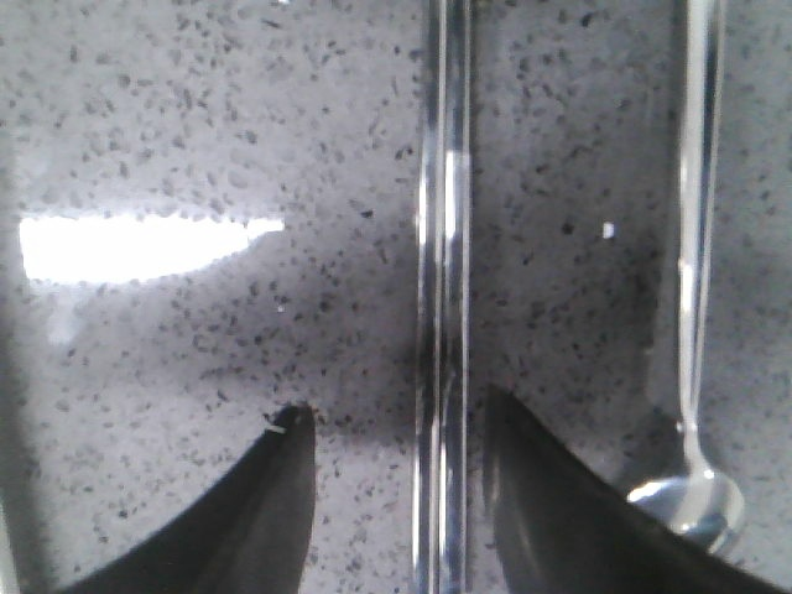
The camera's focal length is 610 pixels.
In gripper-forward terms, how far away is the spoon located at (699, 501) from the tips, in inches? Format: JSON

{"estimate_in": 1.0}

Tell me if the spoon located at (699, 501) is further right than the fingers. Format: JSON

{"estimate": true}

